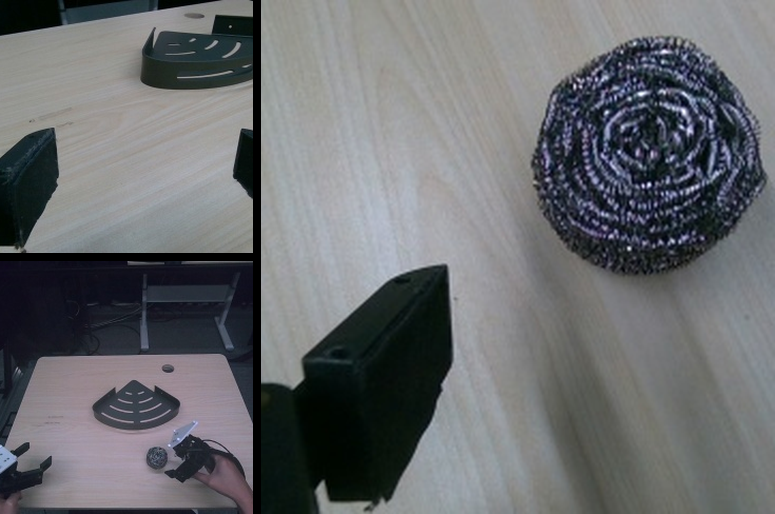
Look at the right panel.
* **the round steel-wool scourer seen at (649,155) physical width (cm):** 5.6
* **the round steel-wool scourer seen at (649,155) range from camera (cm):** 10.9
